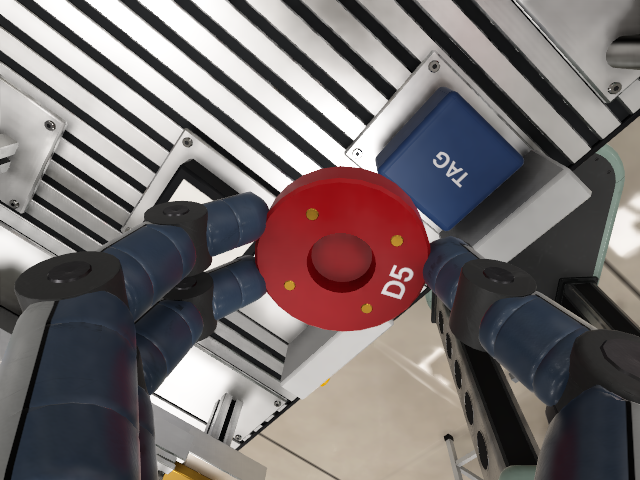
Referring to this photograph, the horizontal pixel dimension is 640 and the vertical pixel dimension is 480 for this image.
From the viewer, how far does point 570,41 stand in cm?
32.1

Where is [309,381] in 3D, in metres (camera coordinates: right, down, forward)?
(-0.012, 0.155, 0.424)

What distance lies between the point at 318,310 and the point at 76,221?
424mm

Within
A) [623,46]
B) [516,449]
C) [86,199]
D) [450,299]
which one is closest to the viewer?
[450,299]

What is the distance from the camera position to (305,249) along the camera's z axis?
121mm

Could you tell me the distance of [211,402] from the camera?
553mm

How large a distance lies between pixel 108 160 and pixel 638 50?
477mm

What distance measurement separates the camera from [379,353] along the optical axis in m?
1.602

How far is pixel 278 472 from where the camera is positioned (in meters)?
2.012

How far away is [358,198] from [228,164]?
30.6cm

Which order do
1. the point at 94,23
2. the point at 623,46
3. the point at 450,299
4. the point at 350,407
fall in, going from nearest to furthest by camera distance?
the point at 450,299 → the point at 623,46 → the point at 94,23 → the point at 350,407

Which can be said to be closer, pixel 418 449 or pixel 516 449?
pixel 516 449

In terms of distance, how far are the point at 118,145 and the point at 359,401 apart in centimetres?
161.4

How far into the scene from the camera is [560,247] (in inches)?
41.35

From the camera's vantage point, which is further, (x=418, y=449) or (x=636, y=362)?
(x=418, y=449)

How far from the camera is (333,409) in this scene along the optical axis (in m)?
1.771

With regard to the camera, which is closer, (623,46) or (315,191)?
(315,191)

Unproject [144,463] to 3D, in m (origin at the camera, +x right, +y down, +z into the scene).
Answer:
(-0.031, 0.040, 0.069)

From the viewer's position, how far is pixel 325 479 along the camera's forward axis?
6.594ft

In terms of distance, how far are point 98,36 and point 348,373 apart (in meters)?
1.550

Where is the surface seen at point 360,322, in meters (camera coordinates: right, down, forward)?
(0.014, 0.028, 0.132)

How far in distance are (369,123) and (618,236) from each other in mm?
1337

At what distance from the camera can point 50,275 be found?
0.072m
